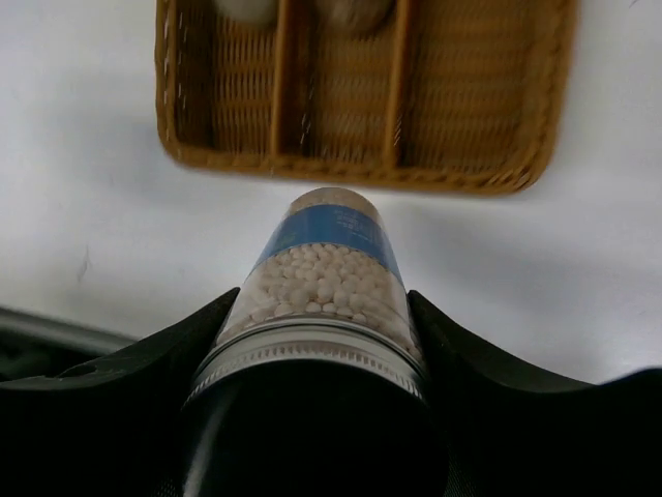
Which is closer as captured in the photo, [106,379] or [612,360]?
[106,379]

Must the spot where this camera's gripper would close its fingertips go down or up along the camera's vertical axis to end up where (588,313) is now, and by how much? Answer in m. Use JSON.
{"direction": "down", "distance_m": 0.035}

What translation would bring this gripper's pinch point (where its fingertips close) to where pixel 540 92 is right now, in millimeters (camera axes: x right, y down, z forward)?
(133, -116, 106)

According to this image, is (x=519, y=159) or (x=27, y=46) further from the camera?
(x=27, y=46)

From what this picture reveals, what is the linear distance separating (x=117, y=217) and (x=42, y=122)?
0.130 meters

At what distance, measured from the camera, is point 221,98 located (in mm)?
359

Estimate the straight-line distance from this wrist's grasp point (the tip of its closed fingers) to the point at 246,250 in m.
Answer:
0.252

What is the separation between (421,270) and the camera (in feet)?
1.141

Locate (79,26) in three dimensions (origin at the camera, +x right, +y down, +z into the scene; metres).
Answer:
(-0.257, -0.215, 0.395)

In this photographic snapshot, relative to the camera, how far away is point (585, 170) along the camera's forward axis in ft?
0.997

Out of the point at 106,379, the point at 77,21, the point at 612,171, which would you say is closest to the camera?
the point at 106,379

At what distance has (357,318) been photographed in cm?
9.4

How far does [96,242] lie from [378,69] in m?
0.339

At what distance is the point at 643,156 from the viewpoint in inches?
11.54

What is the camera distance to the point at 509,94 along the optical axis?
0.984 ft

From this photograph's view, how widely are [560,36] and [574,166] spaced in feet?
0.331

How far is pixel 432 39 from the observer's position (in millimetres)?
308

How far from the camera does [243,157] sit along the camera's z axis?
12.16 inches

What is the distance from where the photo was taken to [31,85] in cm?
42.0

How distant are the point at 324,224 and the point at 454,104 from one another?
0.214 meters

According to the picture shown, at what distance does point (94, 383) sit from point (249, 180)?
0.323m

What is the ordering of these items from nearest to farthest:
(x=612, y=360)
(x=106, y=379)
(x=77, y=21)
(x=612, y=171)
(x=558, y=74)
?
(x=106, y=379) → (x=558, y=74) → (x=612, y=171) → (x=612, y=360) → (x=77, y=21)

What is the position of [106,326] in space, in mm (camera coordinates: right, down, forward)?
(-259, 90, 445)

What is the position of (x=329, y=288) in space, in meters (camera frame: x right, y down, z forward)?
(-0.003, 0.011, 0.105)

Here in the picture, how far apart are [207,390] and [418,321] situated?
0.064m

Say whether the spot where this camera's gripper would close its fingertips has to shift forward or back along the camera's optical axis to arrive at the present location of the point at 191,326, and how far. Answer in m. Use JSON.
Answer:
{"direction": "back", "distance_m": 0.044}

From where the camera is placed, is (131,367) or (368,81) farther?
(368,81)
